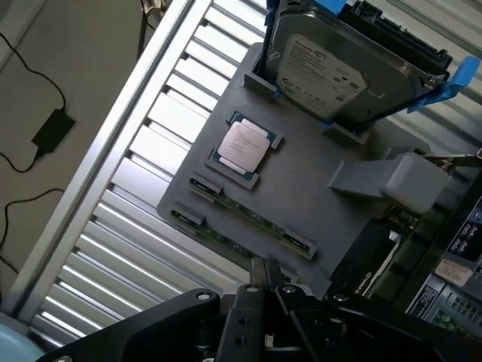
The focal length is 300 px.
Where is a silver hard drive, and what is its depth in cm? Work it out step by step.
Position in the image: (331, 68)
Edges: (275, 18), (410, 101)
Apparent span = sqrt((410 - 275)^2 + (101 - 18)^2) = 158 px
Physical span ≈ 9.9 cm
Distance from the camera = focal length * physical span / apparent span = 300 * 9.9 / 158 = 18.8 cm
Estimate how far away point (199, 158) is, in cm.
30.9
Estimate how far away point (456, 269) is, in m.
0.274
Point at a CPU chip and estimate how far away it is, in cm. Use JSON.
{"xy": [245, 144], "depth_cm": 29.3}
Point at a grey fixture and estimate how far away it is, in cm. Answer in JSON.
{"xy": [301, 189], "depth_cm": 30.8}
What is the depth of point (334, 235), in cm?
30.9
